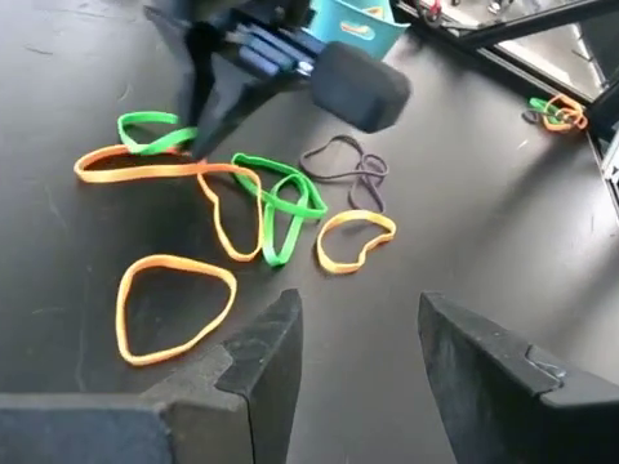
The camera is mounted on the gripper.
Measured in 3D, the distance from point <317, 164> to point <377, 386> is 6.5 inches.
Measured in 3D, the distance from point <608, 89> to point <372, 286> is 19.8 inches.
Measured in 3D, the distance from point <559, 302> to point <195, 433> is 13.9 inches.
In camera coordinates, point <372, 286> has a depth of 10.4 inches.
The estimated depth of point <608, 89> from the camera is 21.2 inches.
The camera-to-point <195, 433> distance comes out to 1.6 inches.
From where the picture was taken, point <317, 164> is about 12.5 inches away.
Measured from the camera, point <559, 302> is 12.7 inches away.
